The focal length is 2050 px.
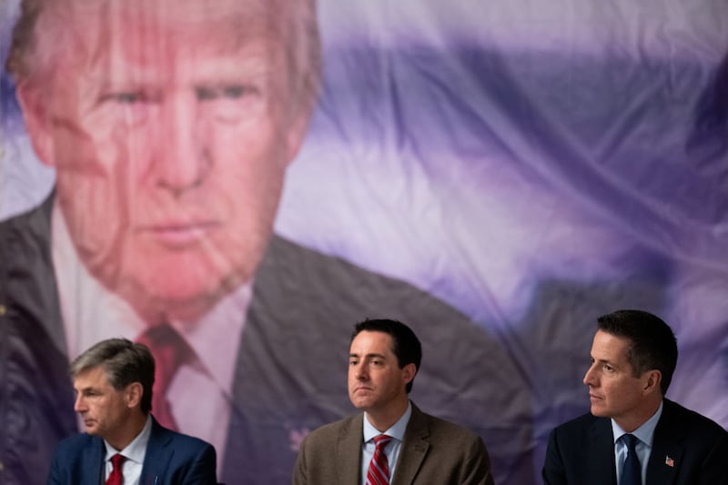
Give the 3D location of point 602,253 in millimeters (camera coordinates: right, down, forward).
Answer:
(864, 39, 7422)

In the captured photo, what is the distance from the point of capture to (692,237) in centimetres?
731

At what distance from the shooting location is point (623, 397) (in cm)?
598

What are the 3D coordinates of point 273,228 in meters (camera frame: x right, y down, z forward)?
(-0.36, -0.05, 8.14)

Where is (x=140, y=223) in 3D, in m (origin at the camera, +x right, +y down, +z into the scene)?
(-0.91, -0.08, 8.37)

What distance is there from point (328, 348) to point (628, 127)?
1.48m

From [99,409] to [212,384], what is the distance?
1.39m

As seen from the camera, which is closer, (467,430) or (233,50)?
(467,430)

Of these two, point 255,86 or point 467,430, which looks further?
point 255,86

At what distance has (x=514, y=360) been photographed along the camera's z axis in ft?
24.9

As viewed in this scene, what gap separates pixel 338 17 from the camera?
26.5ft

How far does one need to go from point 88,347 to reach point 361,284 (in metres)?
1.26

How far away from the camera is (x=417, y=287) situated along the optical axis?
7.80m

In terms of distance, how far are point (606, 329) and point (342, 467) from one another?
1015 mm

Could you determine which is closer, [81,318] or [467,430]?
[467,430]

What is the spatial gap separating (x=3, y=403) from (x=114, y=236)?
870 mm

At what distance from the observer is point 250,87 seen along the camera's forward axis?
8.20 m

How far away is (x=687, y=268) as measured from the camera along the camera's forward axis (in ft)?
23.9

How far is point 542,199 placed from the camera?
24.8ft

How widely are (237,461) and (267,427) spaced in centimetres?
19

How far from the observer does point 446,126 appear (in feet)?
25.6
